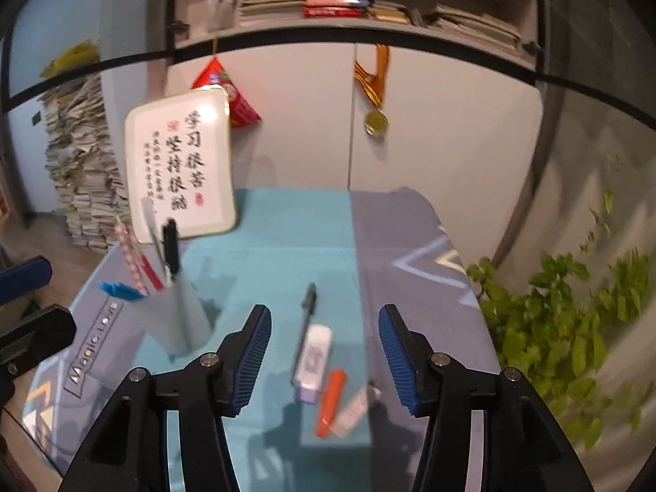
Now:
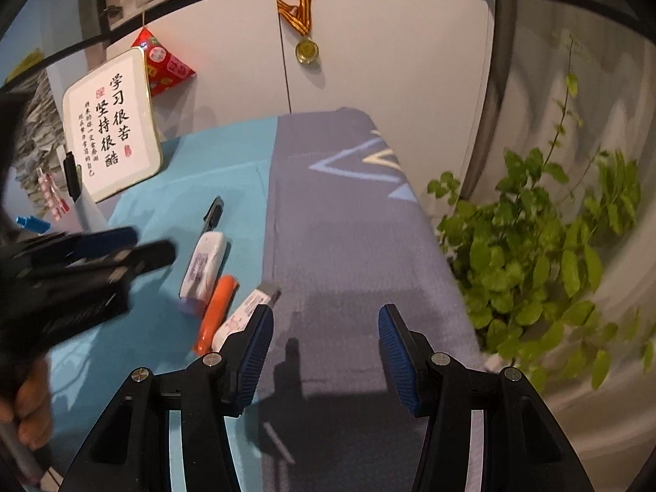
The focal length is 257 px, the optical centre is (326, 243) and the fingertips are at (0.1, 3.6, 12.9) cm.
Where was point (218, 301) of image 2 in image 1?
[334, 393]
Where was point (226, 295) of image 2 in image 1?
[339, 389]
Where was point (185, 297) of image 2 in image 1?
[303, 387]
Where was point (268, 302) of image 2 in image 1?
[379, 396]
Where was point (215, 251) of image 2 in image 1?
[327, 346]
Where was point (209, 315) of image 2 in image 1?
[326, 405]
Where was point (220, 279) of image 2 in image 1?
[331, 372]
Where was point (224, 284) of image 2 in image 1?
[337, 378]
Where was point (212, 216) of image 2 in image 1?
[311, 304]
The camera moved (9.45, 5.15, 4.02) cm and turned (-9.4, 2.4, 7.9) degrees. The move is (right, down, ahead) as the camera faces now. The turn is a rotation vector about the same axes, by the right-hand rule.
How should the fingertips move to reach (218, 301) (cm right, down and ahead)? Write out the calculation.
Same point in image 1: (334, 393)
Lens distortion: too large to triangulate
Estimated depth: about 17.4 cm
Right of the camera: about -7.9 cm
Down from the camera: about 4.2 cm
Offset = (right, down, depth) - fingertips = (-7.9, 4.2, 17.4) - (0.1, 3.6, 12.9) = (-8.0, 0.6, 4.5) cm
Between the fingers? no
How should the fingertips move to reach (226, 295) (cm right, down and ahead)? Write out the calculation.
Same point in image 1: (339, 389)
Lens distortion: too large to triangulate
Estimated depth: about 18.0 cm
Right of the camera: about -7.5 cm
Down from the camera: about 4.0 cm
Offset = (right, down, depth) - fingertips = (-7.5, 4.0, 18.0) - (0.1, 3.6, 12.9) = (-7.6, 0.4, 5.1) cm
Between the fingers? no
